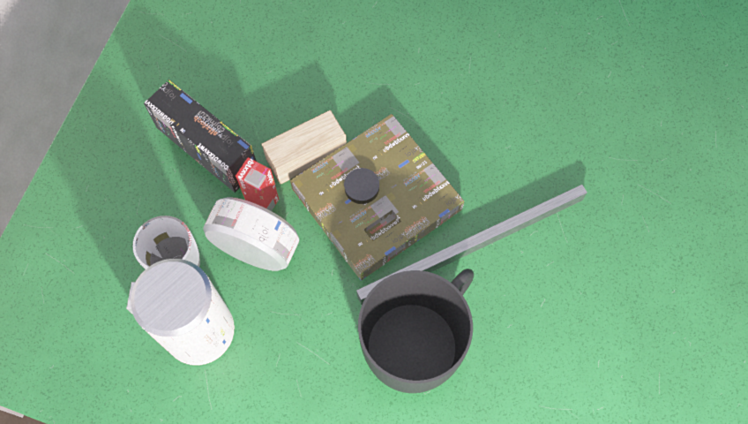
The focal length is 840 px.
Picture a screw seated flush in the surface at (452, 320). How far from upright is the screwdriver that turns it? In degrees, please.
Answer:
83°
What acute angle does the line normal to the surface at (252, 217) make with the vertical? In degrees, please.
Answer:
8°
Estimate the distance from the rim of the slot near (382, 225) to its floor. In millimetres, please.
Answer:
11 mm
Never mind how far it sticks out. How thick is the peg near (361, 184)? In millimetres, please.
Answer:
34 mm
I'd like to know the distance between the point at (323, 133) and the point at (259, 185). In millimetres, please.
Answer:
96 mm
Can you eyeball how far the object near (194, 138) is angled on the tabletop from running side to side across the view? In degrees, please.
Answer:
40°
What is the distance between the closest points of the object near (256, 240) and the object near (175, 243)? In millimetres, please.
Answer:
11 mm
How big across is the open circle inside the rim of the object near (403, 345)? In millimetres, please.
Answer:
92 mm
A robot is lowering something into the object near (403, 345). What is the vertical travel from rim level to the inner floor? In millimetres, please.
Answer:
84 mm
